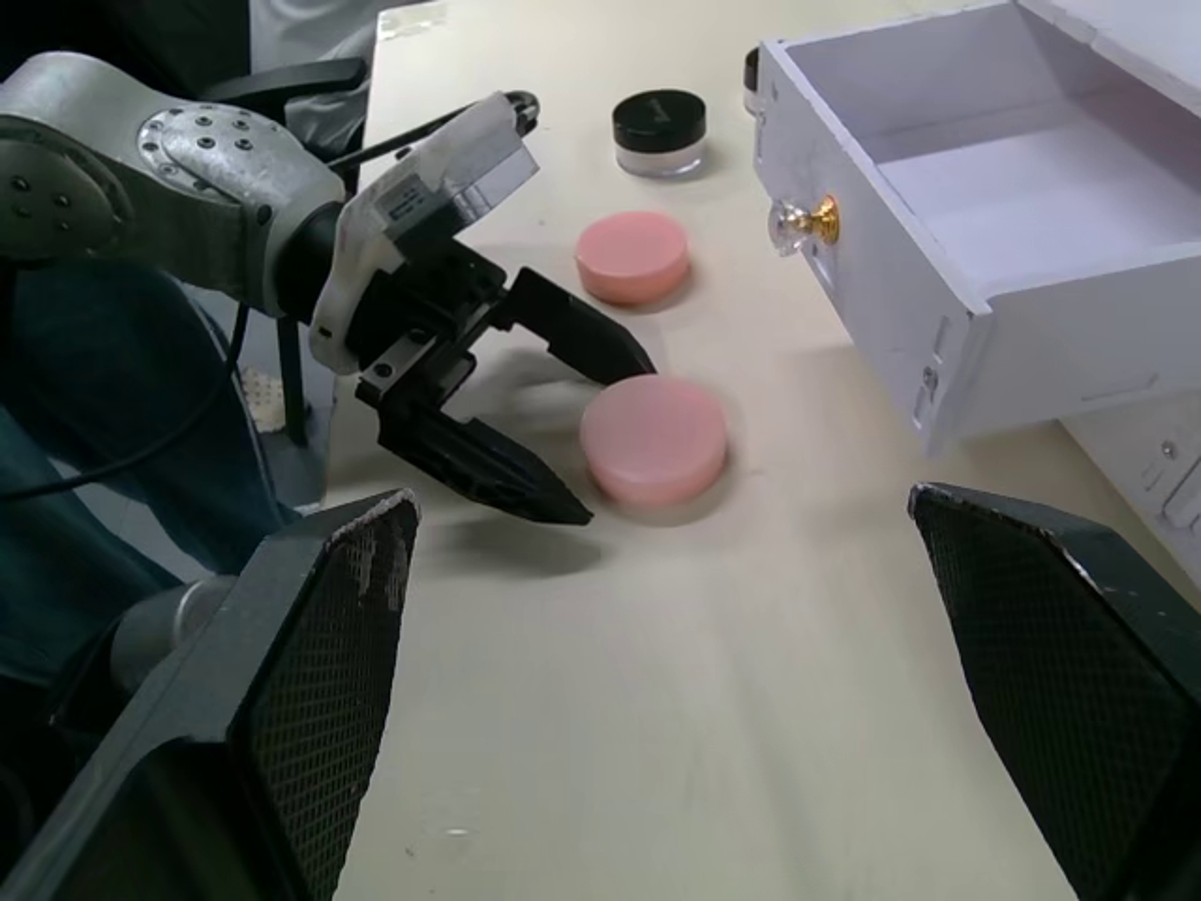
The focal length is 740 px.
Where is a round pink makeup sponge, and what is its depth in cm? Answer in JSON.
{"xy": [652, 430], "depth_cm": 27.2}
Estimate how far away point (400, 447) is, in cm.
24.8
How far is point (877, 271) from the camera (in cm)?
19.1
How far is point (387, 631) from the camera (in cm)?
8.6
